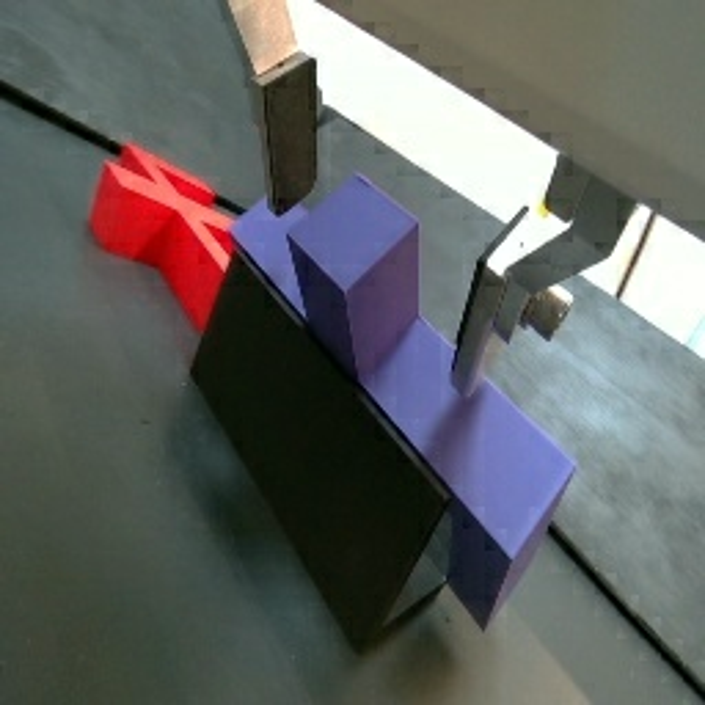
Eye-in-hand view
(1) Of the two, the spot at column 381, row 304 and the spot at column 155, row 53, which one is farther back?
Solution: The spot at column 155, row 53, I'd say.
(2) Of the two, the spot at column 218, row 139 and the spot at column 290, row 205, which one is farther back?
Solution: The spot at column 218, row 139, I'd say.
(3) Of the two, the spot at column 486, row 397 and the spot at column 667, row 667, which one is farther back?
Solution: The spot at column 667, row 667, I'd say.
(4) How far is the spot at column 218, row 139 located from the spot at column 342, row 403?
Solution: They're about 41.6 cm apart.
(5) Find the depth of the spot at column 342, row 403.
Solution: Its depth is about 14.7 cm.
